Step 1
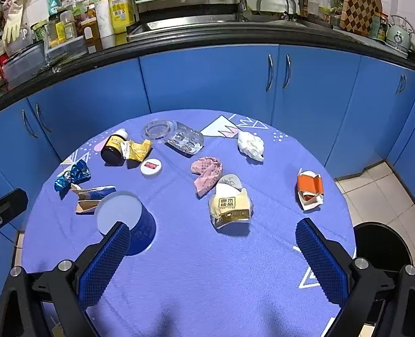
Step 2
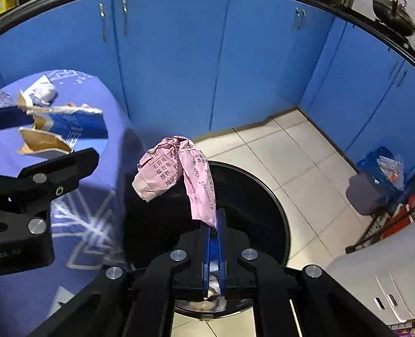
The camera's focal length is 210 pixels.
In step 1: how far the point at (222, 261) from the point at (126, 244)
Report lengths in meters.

approx 0.172 m

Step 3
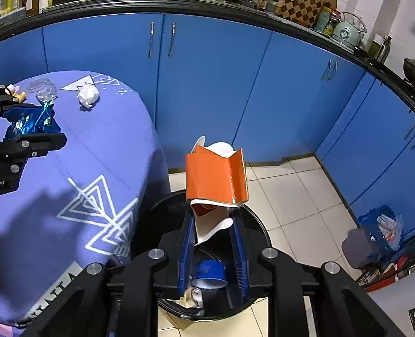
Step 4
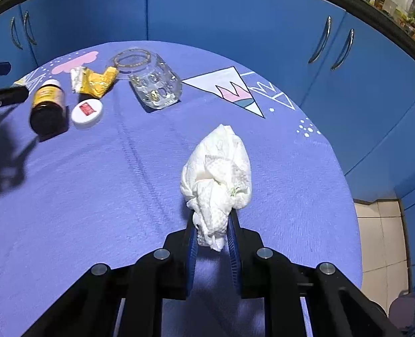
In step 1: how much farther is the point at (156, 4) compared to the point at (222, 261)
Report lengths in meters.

Something like 0.464 m.

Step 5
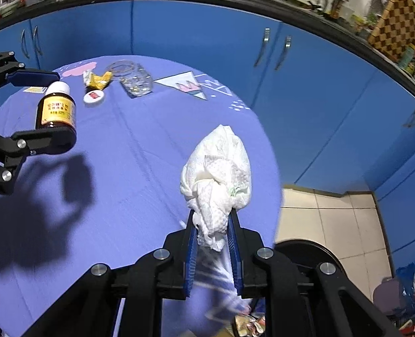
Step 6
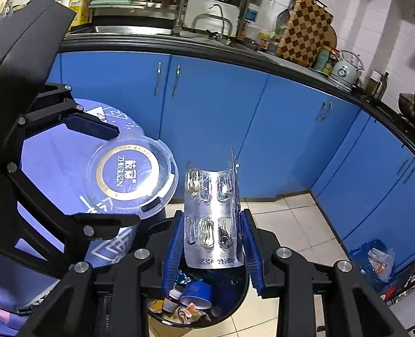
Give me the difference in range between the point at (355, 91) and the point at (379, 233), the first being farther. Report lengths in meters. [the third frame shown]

Something like 0.256 m.

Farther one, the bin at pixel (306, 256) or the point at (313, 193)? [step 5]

I'd go with the point at (313, 193).

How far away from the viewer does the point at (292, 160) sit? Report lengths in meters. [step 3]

Its depth is about 1.285 m.

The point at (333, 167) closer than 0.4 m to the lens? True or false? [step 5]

False.

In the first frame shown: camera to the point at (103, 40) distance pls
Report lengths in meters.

Estimated at 0.553 m.

